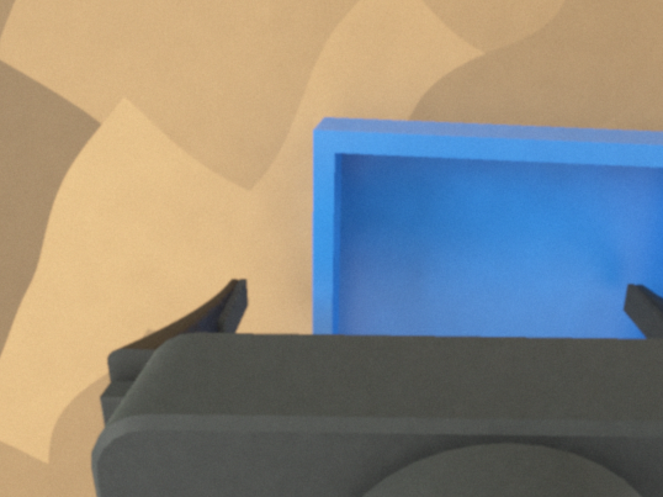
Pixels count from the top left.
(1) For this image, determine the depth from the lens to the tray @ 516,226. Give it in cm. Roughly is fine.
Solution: 17cm.
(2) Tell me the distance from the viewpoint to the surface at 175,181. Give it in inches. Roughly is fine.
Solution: 7in.
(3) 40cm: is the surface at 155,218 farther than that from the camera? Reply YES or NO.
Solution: NO.
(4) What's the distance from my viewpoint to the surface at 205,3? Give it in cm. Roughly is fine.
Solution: 16cm.
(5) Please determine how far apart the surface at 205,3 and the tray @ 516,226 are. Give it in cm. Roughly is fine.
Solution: 10cm.
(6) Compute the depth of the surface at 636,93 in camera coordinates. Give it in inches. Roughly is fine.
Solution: 6in.
